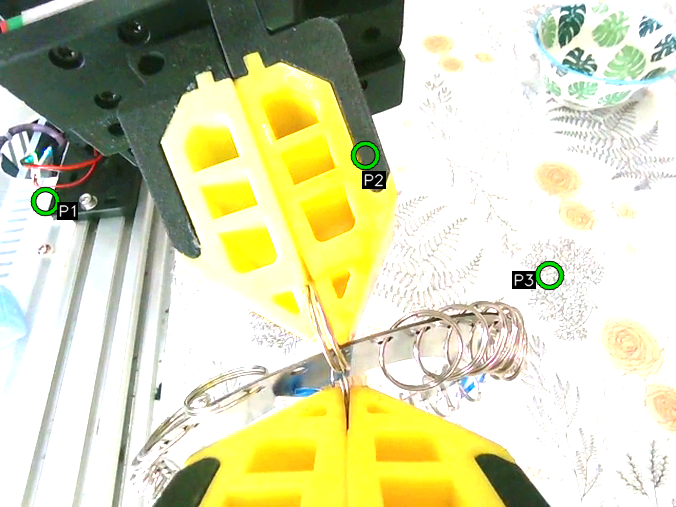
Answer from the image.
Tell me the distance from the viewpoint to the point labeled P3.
Approximately 11.8in
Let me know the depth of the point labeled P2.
Approximately 3.5in
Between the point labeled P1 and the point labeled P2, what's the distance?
Approximately 14.7in
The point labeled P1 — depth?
Approximately 14.0in
